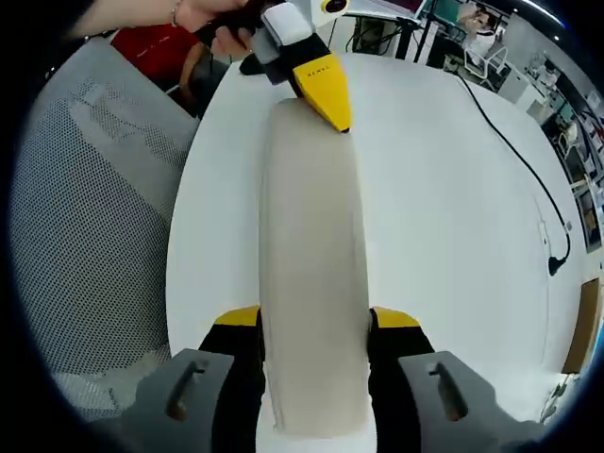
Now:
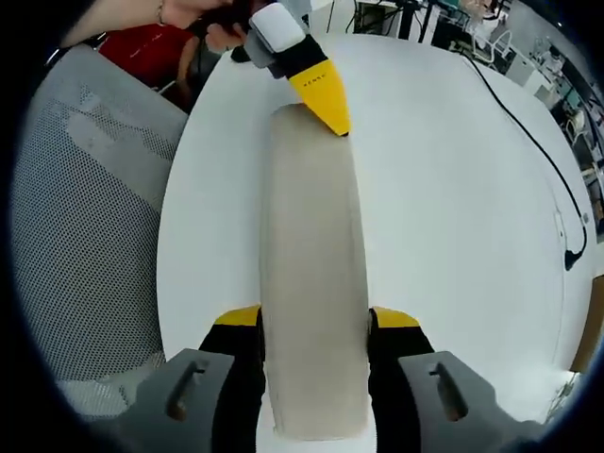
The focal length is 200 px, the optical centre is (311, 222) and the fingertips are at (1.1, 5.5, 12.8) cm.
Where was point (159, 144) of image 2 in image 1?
[170, 151]
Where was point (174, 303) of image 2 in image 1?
[181, 301]
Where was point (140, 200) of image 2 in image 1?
[146, 204]
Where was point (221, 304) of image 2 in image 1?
[222, 304]
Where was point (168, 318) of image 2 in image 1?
[175, 314]
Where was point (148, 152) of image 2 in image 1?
[159, 158]
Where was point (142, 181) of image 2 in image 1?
[152, 186]
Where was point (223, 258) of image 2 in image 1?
[230, 261]
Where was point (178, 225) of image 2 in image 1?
[187, 231]
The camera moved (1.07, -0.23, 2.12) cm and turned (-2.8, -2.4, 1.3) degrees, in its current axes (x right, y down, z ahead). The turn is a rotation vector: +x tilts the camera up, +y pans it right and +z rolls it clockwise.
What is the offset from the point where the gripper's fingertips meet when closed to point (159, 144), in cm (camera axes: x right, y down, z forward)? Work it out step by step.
In image 1: (170, 151)
Lens distortion: too large to triangulate
Depth by eye ≈ 19.0 cm
Right of the camera ≈ -19.6 cm
Down from the camera ≈ -10.1 cm
Offset = (right, down, depth) − fingertips = (-19.6, -10.1, 19.0) − (1.1, 5.5, 12.8) = (-20.7, -15.6, 6.2) cm
Between the fingers? no
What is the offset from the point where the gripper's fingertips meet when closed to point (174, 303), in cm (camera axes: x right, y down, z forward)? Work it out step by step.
In image 1: (181, 301)
Lens distortion: too large to triangulate
Depth by eye ≈ 14.8 cm
Right of the camera ≈ -13.2 cm
Down from the camera ≈ 7.8 cm
Offset = (right, down, depth) − fingertips = (-13.2, 7.8, 14.8) − (1.1, 5.5, 12.8) = (-14.3, 2.3, 2.0) cm
Between the fingers? no
